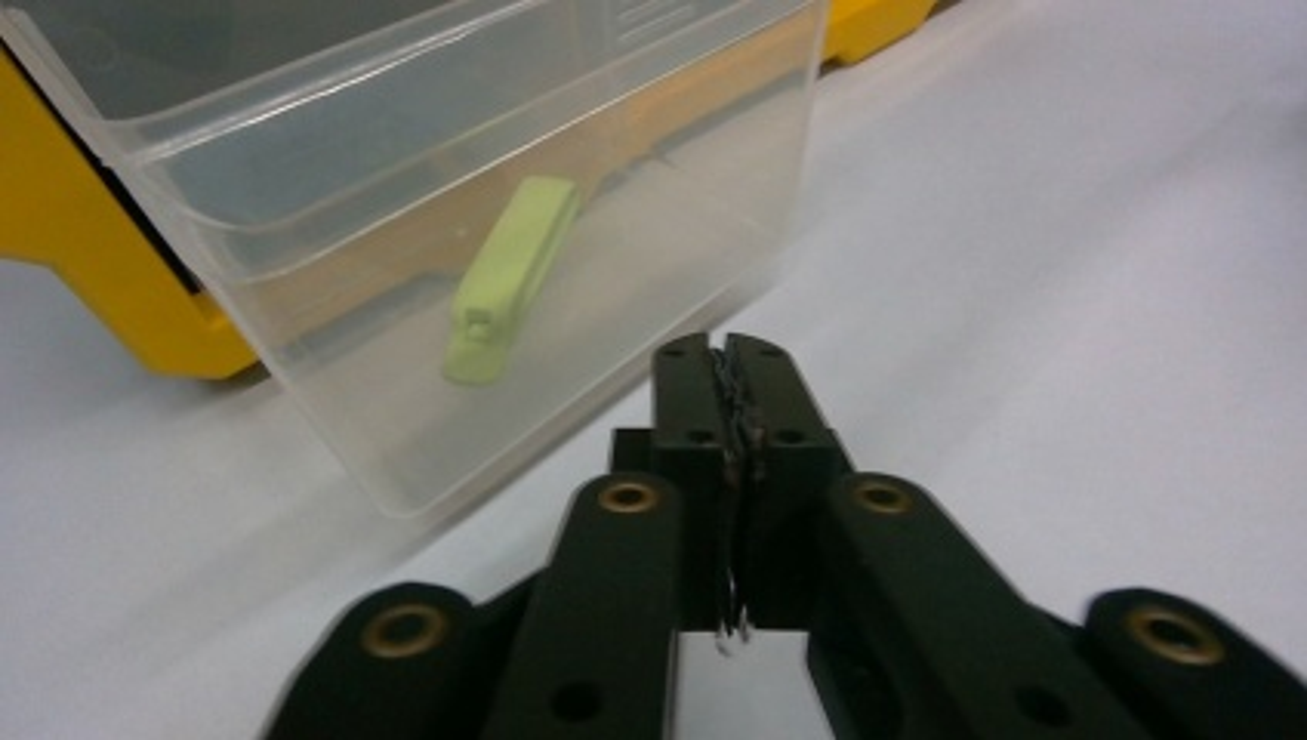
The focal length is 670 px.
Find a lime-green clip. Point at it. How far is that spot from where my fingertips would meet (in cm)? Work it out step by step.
Where the fingertips would meet: at (710, 414), depth ≈ 11.4 cm
Lime-green clip: at (516, 257), depth ≈ 10.5 cm
Ahead = object depth - fingertip depth = 10.5 - 11.4 = -0.9 cm
Right of the fingertips ≈ -3.1 cm
Down from the fingertips ≈ -2.5 cm
Distance = √(ahead² + right² + down²) = √((-0.9)² + (-3.1)² + (-2.5)²) = 4.1 cm
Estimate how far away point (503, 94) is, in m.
0.077
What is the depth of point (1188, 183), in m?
0.214
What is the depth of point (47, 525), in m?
0.152
